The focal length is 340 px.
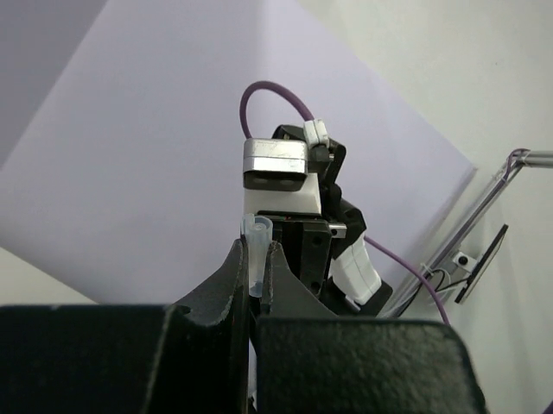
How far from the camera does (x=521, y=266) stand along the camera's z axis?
1.084 meters

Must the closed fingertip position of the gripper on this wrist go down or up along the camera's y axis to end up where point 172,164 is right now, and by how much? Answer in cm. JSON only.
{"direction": "up", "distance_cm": 12.7}

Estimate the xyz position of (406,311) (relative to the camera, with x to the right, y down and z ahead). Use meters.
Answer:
(0.397, 0.311, 1.017)

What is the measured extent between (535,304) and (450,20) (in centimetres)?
94.5

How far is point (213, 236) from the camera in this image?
0.866 metres

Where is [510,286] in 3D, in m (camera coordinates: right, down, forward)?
(0.768, 0.254, 1.093)

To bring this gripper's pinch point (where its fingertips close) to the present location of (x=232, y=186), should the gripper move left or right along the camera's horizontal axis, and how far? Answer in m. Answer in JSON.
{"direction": "left", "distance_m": 0.101}

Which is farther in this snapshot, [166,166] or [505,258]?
[505,258]

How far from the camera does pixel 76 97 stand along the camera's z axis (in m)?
0.776

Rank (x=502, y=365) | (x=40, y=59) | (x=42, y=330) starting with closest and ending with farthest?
(x=42, y=330), (x=40, y=59), (x=502, y=365)

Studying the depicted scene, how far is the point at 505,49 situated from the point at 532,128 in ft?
0.805

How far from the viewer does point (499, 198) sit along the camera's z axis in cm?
102.8

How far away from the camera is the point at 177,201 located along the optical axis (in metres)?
0.841

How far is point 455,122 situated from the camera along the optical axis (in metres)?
0.953

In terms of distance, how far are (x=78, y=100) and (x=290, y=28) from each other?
1.738ft

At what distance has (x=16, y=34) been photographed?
728 mm

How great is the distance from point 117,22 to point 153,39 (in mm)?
82

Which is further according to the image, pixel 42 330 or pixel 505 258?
pixel 505 258

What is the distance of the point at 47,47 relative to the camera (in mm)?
741

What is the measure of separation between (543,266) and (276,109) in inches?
39.76

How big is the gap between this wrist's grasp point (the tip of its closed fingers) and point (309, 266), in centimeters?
10.1

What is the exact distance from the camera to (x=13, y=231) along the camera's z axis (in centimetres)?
81.3

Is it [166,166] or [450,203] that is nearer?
[166,166]

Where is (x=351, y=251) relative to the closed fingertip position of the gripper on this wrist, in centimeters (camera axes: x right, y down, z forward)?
(10.6, 3.8, 29.6)

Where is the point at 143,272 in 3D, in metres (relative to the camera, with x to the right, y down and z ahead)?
(-0.336, 0.163, 0.862)

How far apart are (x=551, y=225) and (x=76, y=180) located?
1390 mm

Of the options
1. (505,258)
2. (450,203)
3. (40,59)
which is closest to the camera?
(40,59)
